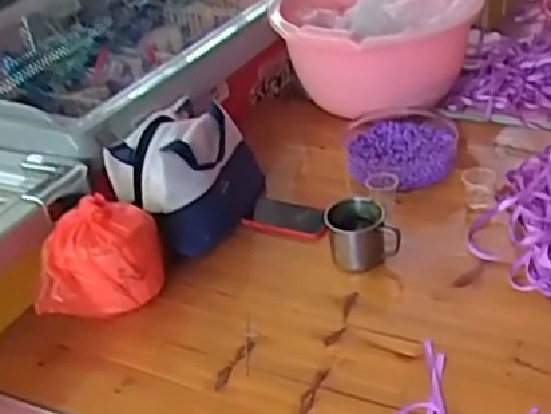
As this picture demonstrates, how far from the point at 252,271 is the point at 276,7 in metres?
0.58

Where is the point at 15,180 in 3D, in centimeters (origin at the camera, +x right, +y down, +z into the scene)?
(-38.6, -3.9, 117.1)

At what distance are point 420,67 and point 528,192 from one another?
1.042 feet

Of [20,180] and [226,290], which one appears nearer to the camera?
[226,290]

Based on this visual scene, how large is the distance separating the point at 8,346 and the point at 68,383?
0.376 ft

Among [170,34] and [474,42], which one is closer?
[474,42]

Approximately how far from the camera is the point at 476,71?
1482 millimetres

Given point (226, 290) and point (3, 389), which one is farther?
point (226, 290)

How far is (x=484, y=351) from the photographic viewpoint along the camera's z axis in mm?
872

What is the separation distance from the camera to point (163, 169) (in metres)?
1.07

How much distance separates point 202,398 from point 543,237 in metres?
0.50

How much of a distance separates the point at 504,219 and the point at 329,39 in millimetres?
424

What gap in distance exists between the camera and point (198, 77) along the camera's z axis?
139.3cm

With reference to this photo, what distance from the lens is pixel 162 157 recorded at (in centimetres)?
106.0

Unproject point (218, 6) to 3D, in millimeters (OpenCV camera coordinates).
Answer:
(-157, -569, 2169)

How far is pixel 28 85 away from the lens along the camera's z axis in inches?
65.76

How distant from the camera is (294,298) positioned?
3.352ft

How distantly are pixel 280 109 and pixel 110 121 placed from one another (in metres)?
0.44

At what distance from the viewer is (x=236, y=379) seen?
90.7cm

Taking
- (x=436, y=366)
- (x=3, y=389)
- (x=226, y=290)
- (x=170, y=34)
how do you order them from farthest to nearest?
(x=170, y=34) > (x=226, y=290) > (x=3, y=389) > (x=436, y=366)

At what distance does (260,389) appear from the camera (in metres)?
0.89

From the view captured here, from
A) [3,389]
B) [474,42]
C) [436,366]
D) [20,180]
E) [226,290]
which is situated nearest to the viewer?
[436,366]

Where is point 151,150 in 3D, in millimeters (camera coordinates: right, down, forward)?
(-171, -78, 1076)
